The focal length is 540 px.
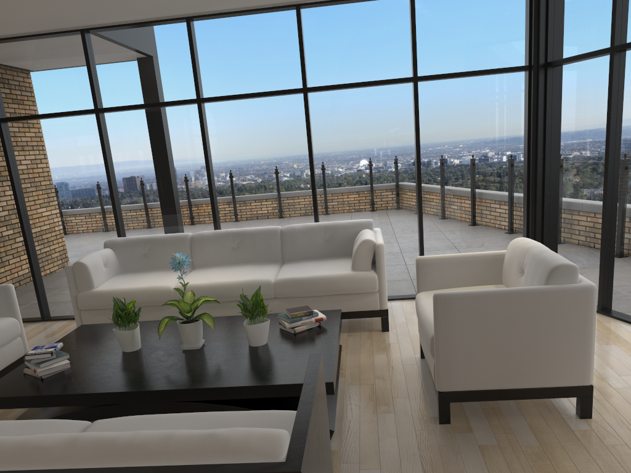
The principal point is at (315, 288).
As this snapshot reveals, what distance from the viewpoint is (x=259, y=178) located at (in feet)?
17.1

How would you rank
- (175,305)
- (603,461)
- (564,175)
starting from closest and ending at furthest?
(603,461), (175,305), (564,175)

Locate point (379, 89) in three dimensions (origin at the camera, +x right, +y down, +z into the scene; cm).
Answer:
(58, -179, 490)

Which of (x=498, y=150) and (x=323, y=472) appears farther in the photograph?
(x=498, y=150)

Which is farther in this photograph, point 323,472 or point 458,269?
point 458,269

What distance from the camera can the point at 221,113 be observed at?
5066 millimetres

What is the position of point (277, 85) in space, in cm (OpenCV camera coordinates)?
(-35, -185, 496)

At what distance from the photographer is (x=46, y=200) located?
5.42 m

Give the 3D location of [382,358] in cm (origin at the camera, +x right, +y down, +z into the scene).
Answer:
(49, 51, 396)

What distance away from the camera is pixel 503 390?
2.92m

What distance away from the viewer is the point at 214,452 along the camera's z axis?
4.80 ft

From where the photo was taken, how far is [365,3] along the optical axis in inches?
186

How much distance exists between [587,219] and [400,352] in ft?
6.55

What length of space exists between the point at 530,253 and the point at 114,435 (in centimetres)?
253

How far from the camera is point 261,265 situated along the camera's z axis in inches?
193

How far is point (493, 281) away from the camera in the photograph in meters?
3.70

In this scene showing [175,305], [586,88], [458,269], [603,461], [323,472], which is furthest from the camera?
[586,88]

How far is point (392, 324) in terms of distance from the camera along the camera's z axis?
4.66 metres

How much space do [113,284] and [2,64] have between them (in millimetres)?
2427

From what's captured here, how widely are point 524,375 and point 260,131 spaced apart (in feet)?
11.0

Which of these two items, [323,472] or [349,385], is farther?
[349,385]

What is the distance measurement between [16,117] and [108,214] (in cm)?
120

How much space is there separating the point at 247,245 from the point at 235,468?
369cm
